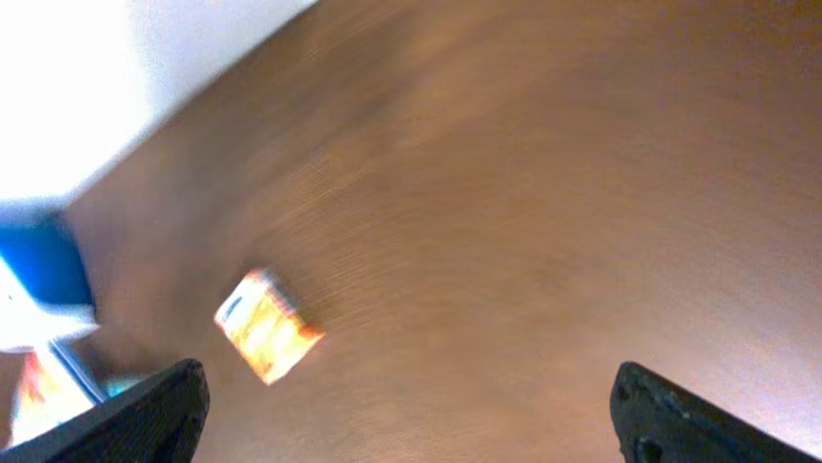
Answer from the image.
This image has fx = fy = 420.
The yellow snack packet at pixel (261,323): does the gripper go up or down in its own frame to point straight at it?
down
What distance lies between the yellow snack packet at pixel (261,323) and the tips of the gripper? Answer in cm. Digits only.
27.9
